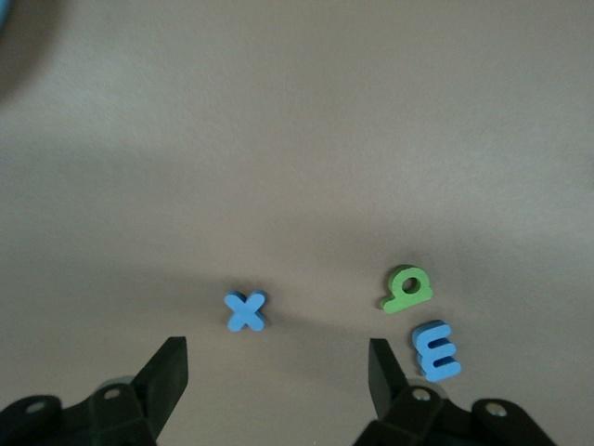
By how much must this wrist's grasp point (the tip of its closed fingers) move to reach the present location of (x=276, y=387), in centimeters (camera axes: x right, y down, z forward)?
(-0.5, 4.3, 7.0)

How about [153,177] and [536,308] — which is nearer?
[153,177]

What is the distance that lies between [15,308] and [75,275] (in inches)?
1.69

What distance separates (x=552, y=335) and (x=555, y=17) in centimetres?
19.7

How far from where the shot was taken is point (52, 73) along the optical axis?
0.200 meters

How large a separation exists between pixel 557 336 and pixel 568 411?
56 mm

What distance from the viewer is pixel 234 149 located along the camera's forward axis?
0.211 meters

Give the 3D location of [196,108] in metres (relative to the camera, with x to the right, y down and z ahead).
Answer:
(-0.060, -0.068, 0.207)

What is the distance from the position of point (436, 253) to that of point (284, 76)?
0.141 metres

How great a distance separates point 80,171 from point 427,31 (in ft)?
0.713

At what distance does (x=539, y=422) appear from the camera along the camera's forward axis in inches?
9.71

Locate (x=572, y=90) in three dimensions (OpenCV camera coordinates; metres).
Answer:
(0.163, -0.082, 0.214)

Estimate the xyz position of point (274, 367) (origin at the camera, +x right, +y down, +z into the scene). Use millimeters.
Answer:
(-17, 91, 232)

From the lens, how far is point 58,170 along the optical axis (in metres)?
0.208

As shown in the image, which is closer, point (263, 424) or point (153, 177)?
point (153, 177)

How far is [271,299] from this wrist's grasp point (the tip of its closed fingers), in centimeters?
6.4

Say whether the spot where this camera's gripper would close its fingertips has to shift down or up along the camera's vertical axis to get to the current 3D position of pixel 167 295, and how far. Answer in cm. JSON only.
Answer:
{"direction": "up", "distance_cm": 2.0}

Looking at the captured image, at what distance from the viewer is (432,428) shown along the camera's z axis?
0.096 m

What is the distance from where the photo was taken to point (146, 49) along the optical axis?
0.201 m

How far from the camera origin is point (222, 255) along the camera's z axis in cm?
22.0

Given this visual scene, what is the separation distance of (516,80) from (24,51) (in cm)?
28.1

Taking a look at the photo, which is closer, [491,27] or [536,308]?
[491,27]

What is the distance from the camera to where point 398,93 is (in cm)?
21.0

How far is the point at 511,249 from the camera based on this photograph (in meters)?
0.227

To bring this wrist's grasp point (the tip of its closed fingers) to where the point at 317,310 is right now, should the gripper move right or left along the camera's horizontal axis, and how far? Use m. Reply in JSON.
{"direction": "right", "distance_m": 0.022}
